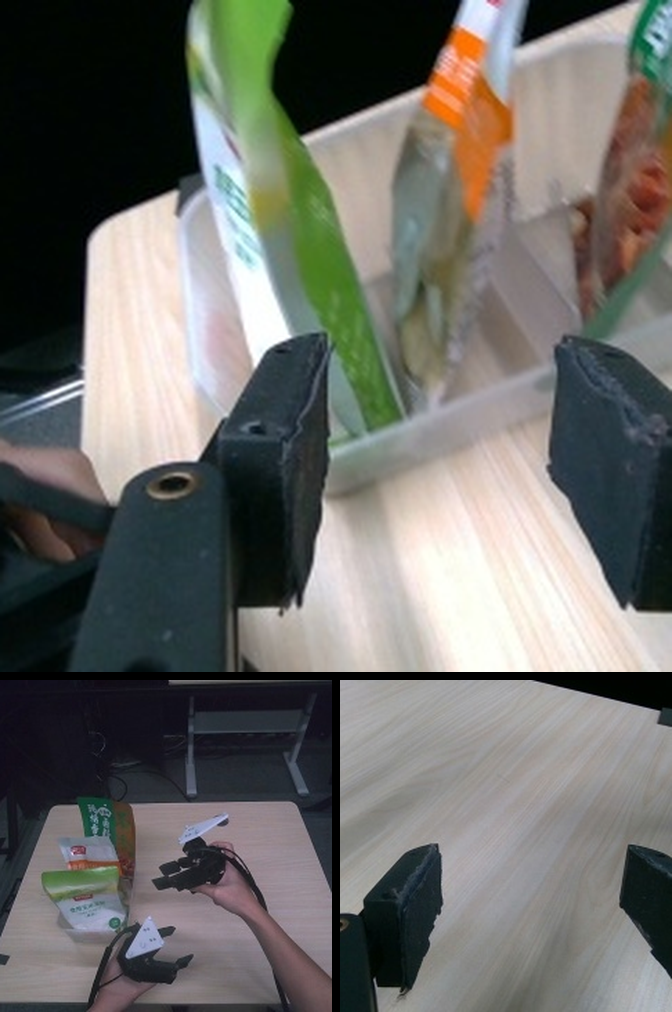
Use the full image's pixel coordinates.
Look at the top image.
Input: What depth does the camera see the white-and-orange sachet seen at (454, 180) at? No need to be exact. Write numbers in words.
Output: Twenty-three centimetres
Input: How far away from the viewer does the green-and-orange bag seen at (664, 138) sit? No need to be exact. Write numbers in words.
Output: Twenty-one centimetres
Input: Work out how far the point at (17, 138) is from the camera's viewpoint. No need to be exact. Write numbers in words.
Output: Ninety-one centimetres
Input: Of the point at (444, 189) and the point at (104, 31), which sits deeper in the scene?
Output: The point at (104, 31)
Input: Depth of the point at (486, 357) from the viewer? No need to be exact. Write numbers in words.
Output: Thirty-one centimetres
Input: i need the depth for the point at (597, 413)
No need to be exact. Write numbers in words.
Output: Eight centimetres
